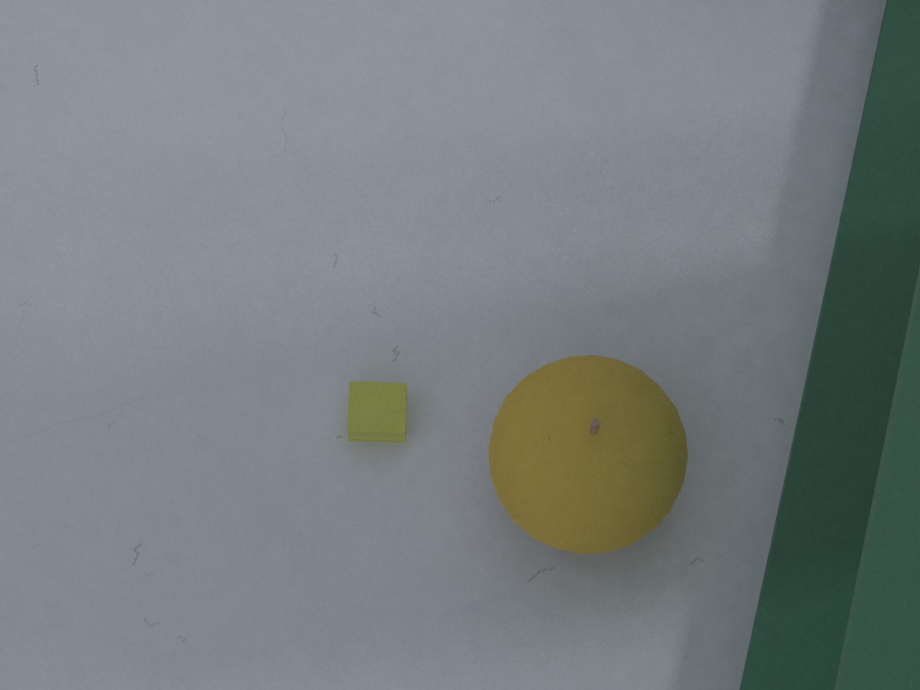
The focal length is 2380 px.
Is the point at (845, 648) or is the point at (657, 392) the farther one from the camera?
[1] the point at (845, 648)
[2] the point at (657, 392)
2
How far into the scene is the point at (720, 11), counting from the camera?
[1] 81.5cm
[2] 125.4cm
1
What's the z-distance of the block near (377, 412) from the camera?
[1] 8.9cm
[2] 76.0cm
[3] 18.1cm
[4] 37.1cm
2
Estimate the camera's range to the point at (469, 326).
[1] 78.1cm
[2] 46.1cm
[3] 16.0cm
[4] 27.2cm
1
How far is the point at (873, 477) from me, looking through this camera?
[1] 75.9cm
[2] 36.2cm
1
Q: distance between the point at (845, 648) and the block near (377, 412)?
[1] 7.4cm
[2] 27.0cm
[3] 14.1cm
2
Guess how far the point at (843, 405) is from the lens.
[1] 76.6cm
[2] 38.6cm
1
